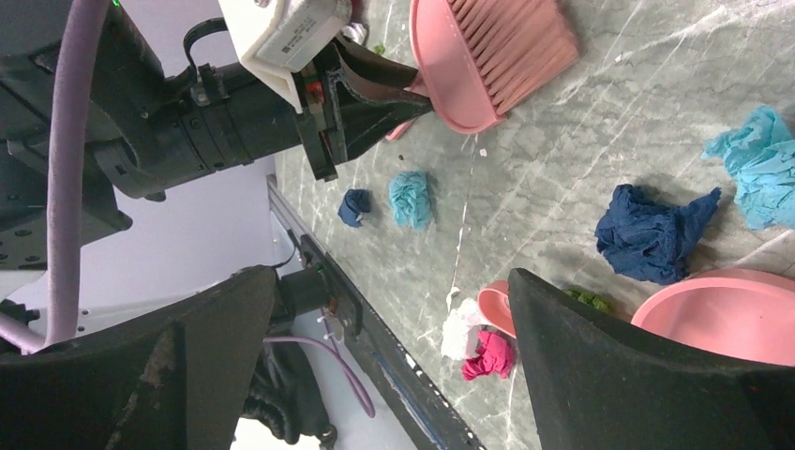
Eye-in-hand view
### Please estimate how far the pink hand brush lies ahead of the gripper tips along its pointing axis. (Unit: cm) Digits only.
15.3

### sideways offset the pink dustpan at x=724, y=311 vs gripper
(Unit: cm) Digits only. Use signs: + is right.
+14.4

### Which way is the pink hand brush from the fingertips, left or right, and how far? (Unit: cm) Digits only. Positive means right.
+5.7

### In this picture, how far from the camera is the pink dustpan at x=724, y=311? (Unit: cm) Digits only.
17.4

